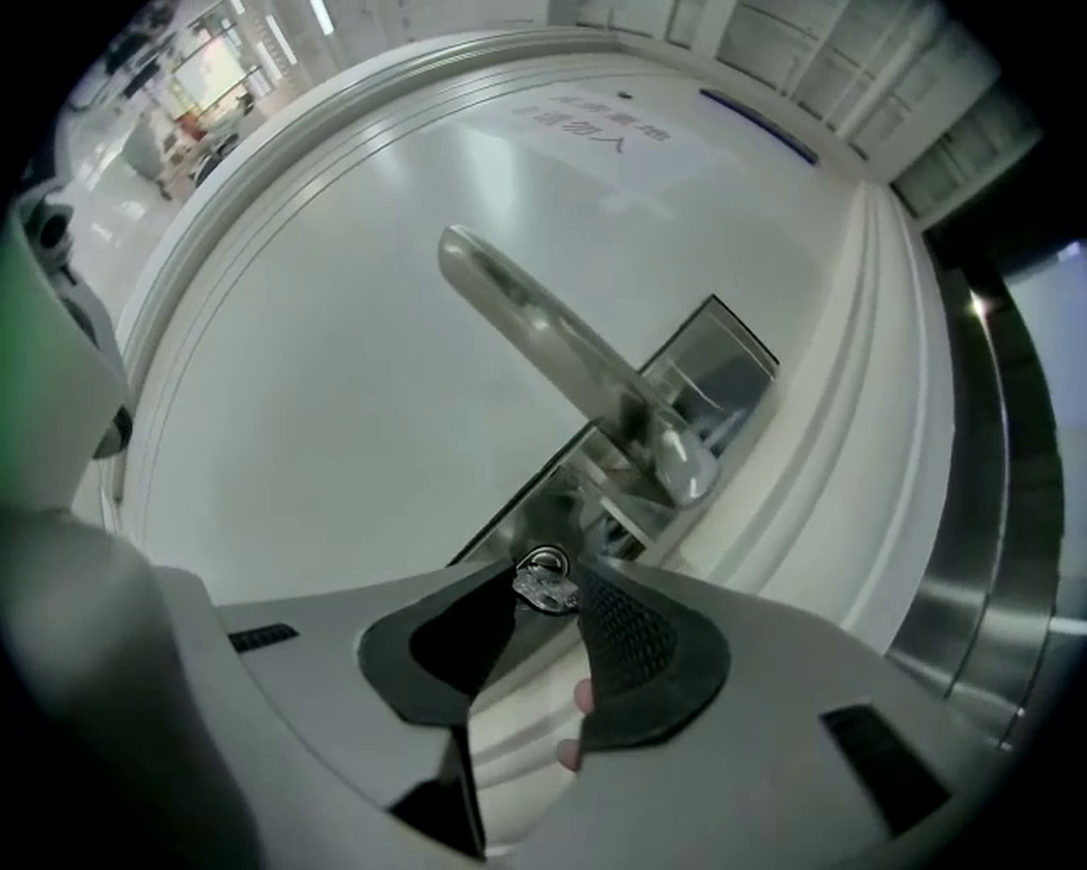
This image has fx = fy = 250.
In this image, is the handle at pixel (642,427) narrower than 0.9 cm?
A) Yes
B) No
B
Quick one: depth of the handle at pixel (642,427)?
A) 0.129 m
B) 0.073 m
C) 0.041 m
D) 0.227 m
B
